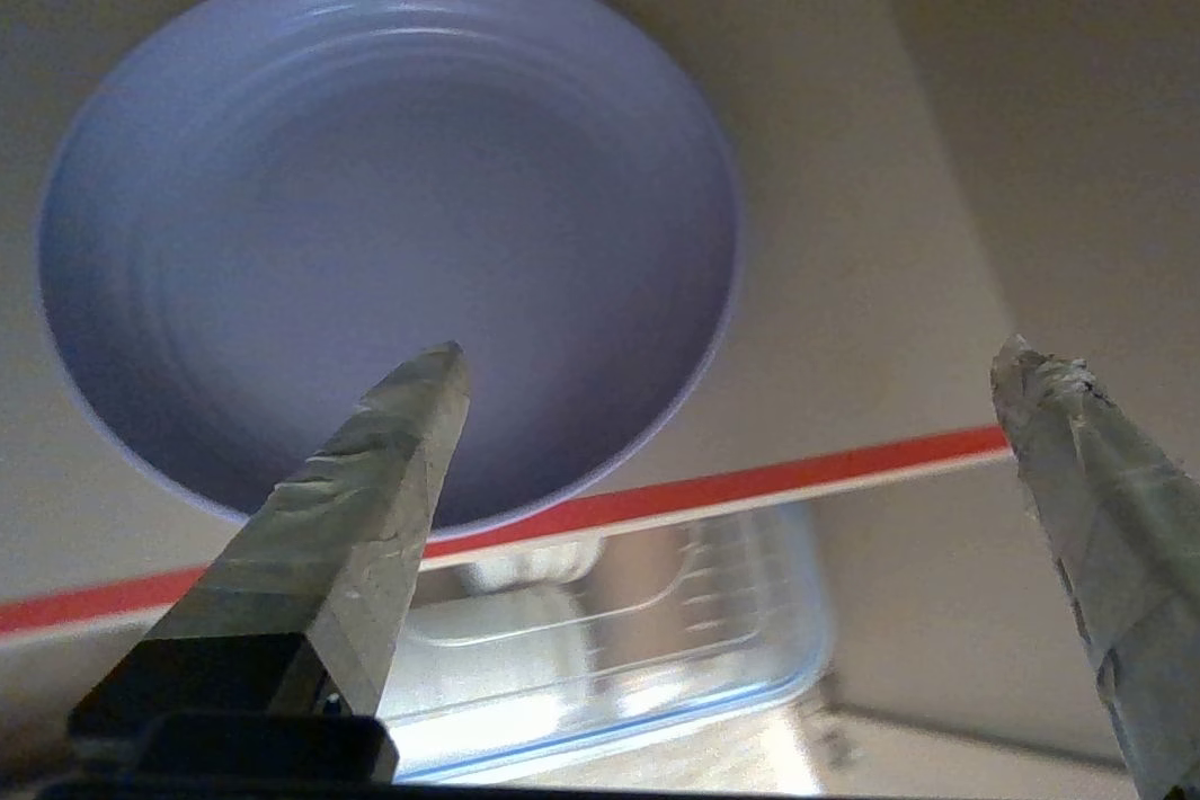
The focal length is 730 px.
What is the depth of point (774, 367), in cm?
23.6
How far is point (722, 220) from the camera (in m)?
0.227
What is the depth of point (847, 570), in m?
0.426
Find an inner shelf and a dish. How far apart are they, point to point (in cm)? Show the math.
Inner shelf: pixel (856, 327), depth ≈ 24.4 cm
Dish: pixel (388, 247), depth ≈ 23.7 cm
Difference in the image plane ≈ 15.8 cm
Depth difference = 24.4 − 23.7 = 0.7 cm
Distance = √(difference in the image plane² + depth difference²) = √(15.8² + 0.7²) = 15.8 cm
